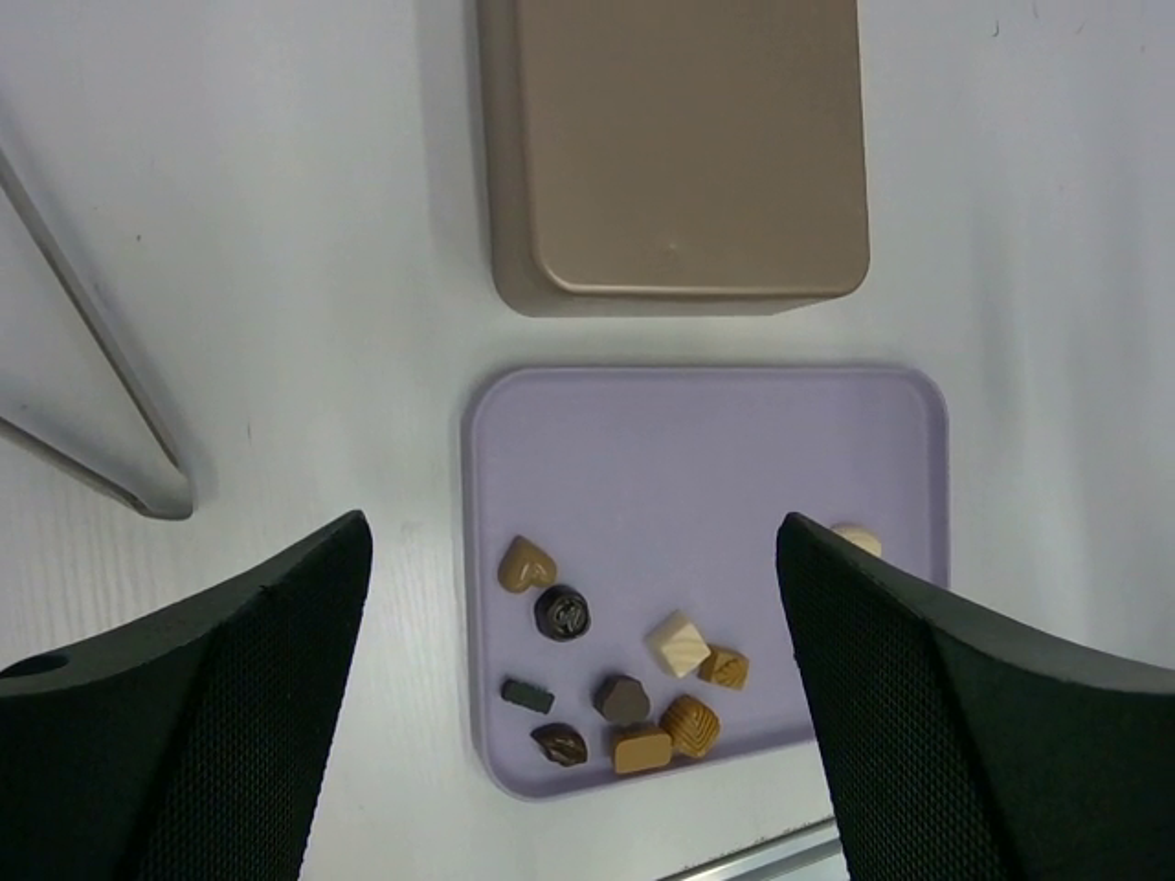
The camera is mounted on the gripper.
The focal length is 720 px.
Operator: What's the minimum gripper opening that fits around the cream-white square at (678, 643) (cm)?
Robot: around 2.8 cm
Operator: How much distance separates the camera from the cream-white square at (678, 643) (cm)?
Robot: around 38.5 cm
